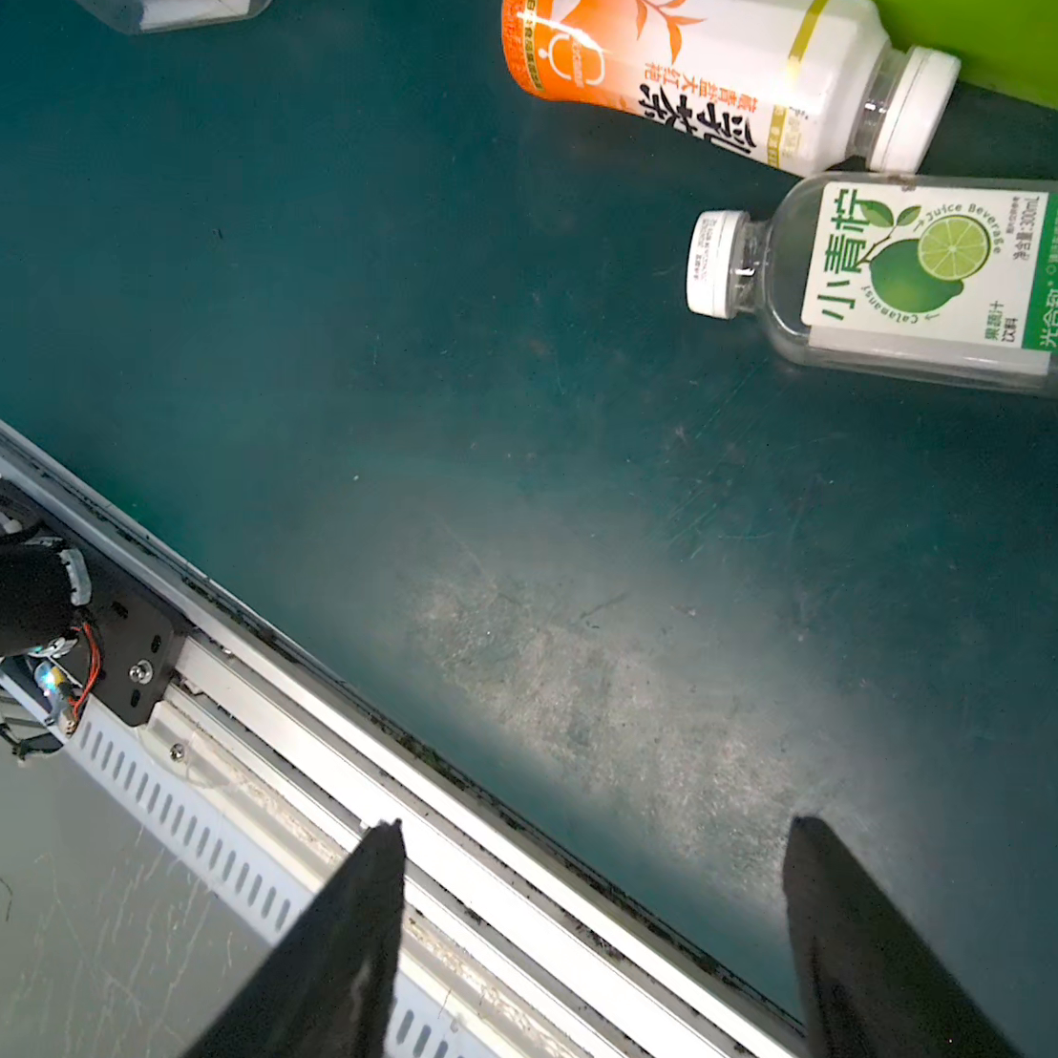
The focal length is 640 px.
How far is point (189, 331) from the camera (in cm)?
40.5
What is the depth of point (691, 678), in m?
0.297
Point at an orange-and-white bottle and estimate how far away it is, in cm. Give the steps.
Position in the image: (760, 66)
Edge pixels: (503, 33), (944, 104)
Apparent span = sqrt((944 - 503)^2 + (104 - 33)^2) = 447 px
Actual span ≈ 18.3 cm
Distance from the camera = focal length * actual span / apparent span = 640 * 18.3 / 447 = 26.2 cm
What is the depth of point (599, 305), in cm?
31.9
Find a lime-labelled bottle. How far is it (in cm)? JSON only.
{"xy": [938, 281], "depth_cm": 23.2}
